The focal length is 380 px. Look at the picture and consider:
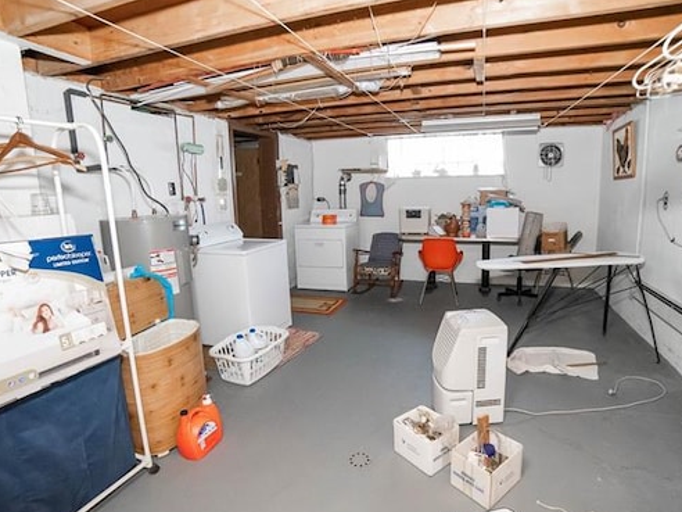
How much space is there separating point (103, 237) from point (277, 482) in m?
2.21

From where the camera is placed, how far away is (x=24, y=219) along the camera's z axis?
225cm

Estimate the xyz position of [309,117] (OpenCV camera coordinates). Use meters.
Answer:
(-0.34, -1.55, 4.25)

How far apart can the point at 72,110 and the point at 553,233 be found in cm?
497

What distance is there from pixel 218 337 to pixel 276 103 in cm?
224

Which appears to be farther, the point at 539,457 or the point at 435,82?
the point at 435,82

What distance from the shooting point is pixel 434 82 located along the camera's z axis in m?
2.87

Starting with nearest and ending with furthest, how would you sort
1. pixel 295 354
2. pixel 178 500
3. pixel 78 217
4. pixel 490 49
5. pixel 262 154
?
pixel 178 500 → pixel 490 49 → pixel 78 217 → pixel 295 354 → pixel 262 154

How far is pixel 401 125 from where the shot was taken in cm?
485

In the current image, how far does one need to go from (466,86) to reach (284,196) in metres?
3.00

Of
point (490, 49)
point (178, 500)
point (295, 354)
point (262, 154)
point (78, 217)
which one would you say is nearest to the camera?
point (178, 500)

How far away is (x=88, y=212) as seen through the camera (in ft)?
9.58

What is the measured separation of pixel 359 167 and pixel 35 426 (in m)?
5.00

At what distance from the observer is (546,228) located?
4899mm

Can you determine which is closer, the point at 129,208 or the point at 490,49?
the point at 490,49

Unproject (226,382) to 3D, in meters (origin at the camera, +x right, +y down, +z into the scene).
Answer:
(-0.86, 0.96, 2.99)

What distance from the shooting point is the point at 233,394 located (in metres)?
2.80

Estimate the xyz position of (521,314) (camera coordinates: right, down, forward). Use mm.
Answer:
(2046, 655, 4129)

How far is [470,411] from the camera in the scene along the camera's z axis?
7.27ft

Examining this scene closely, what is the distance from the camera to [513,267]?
300 cm

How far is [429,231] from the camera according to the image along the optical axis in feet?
17.5

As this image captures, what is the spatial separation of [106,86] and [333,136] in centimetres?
337

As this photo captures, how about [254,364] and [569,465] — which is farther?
[254,364]
